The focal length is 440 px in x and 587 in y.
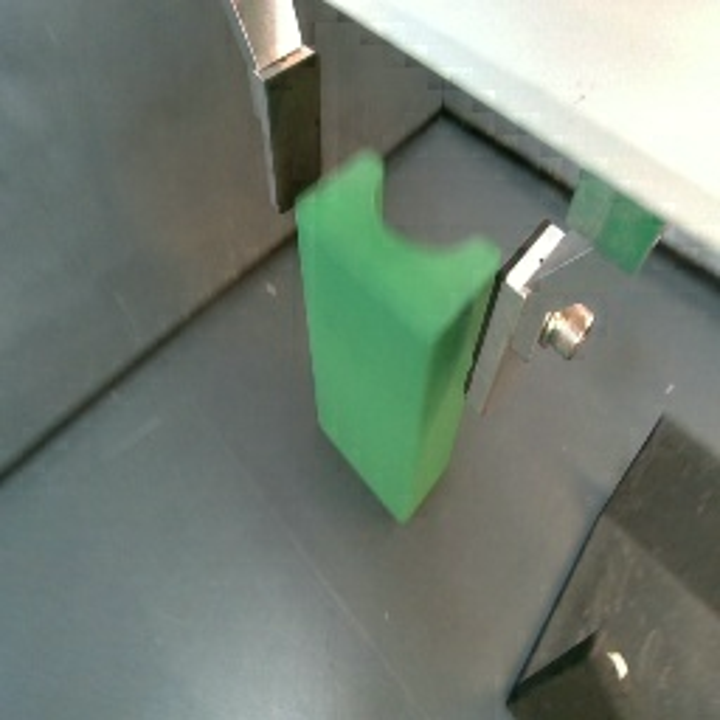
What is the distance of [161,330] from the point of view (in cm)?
24.0

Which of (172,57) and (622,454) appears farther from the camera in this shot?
(172,57)

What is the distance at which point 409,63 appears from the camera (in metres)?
0.322

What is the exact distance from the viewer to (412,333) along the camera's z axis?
124 mm

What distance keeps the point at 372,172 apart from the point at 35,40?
17.7 cm

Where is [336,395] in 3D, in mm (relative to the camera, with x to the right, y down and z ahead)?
(-7, 10, 187)

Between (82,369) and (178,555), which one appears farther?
(82,369)

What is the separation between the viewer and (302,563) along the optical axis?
0.192 m

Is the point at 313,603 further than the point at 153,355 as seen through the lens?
No

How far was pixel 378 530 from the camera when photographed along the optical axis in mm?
199

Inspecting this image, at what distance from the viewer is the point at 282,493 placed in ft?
0.680

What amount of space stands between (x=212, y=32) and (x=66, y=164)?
97 millimetres

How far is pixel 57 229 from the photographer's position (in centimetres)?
21.3

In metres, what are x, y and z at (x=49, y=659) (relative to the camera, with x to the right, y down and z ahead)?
(-0.122, 0.090, 0.175)

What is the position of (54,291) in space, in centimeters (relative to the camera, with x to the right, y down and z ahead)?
(-14.5, -2.6, 21.3)

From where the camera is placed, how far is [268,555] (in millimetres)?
194

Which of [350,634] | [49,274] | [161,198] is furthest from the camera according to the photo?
[161,198]

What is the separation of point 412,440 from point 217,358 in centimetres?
13.2

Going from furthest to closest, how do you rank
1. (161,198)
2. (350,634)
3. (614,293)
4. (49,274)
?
1. (614,293)
2. (161,198)
3. (49,274)
4. (350,634)

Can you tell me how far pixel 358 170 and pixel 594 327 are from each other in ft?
0.563

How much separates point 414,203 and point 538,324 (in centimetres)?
20.8

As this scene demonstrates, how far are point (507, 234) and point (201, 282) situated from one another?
0.193m

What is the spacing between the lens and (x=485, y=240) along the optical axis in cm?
28.4
